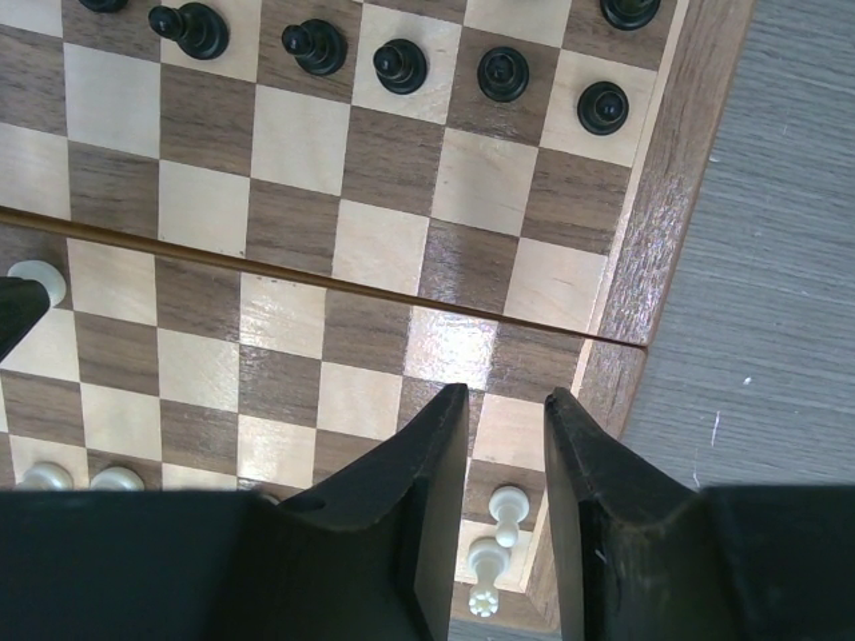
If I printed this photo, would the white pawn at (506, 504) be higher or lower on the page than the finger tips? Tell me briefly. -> The white pawn at (506, 504) is lower in the photo.
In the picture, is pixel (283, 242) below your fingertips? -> No.
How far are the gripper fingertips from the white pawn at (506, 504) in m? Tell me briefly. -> It's 0.093m.
